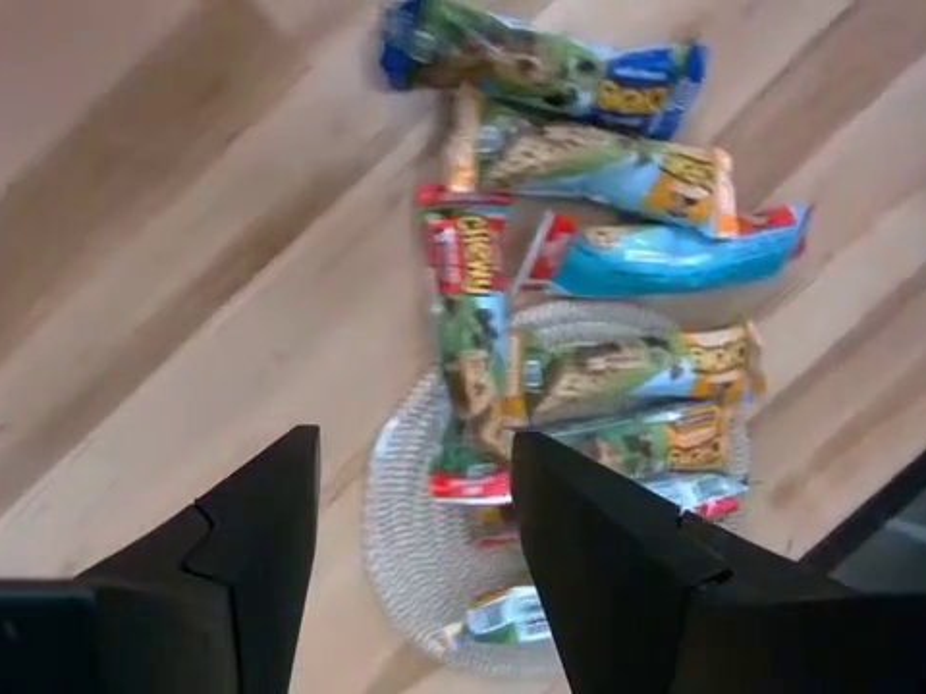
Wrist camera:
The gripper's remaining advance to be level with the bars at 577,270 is 0.158 m.
